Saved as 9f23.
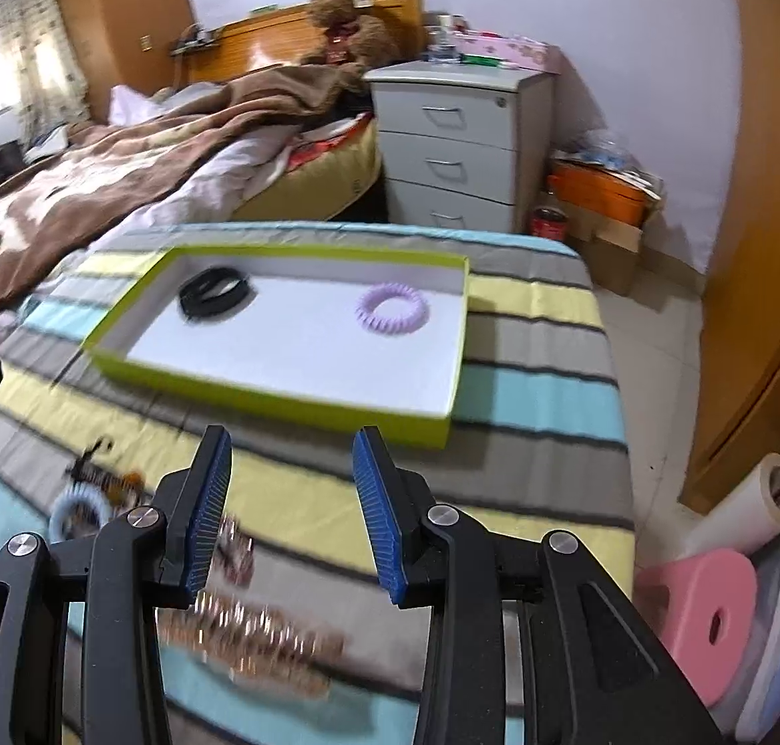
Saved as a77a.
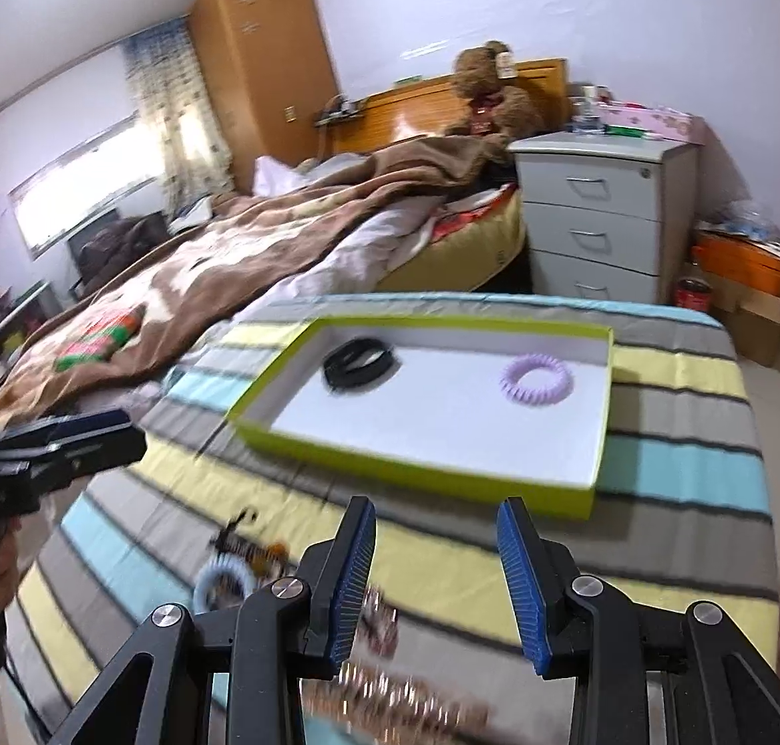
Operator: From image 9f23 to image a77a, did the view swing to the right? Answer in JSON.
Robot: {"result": "no"}
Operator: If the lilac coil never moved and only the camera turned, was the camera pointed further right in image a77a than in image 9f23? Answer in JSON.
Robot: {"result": "no"}
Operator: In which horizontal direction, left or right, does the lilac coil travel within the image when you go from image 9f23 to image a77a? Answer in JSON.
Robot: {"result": "right"}
